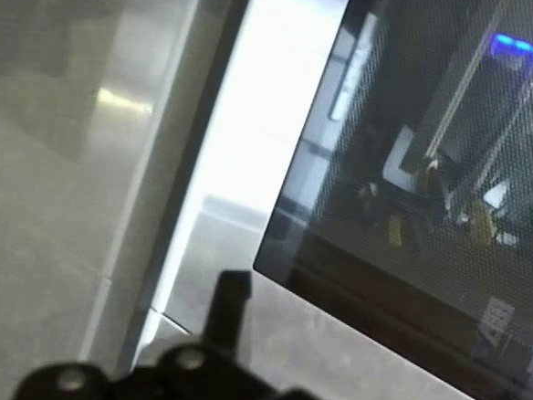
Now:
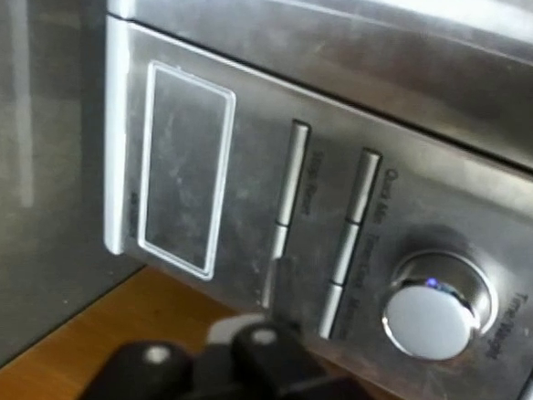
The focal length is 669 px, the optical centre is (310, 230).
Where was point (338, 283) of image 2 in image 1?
out of view
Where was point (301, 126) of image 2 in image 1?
hidden
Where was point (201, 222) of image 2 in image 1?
out of view
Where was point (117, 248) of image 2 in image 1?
out of view
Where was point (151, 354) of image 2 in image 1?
on the gripper
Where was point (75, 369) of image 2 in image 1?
out of view
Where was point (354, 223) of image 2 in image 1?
out of view
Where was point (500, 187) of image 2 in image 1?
out of view
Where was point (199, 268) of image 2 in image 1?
out of view
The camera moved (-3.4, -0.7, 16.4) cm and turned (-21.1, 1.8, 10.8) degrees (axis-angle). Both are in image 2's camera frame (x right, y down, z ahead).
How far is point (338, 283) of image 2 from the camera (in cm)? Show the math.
Match in image 1: out of view, so can't triangulate
Depth ~ 20.2 cm
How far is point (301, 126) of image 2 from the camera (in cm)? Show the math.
Match in image 1: hidden, so can't triangulate
Depth ~ 18.7 cm
